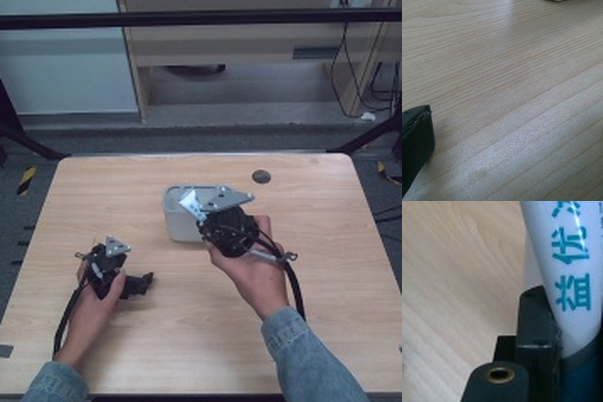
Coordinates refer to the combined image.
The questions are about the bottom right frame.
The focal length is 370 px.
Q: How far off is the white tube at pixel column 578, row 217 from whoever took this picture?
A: 8.0 centimetres
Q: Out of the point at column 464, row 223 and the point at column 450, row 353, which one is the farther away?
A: the point at column 464, row 223
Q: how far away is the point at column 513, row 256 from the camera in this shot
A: 33.2 centimetres
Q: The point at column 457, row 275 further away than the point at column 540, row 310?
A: yes
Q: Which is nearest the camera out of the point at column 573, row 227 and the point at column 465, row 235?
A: the point at column 573, row 227
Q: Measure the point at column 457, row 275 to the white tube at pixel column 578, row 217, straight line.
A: 24.6 centimetres
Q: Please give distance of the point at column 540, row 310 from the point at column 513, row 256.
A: 24.7 centimetres
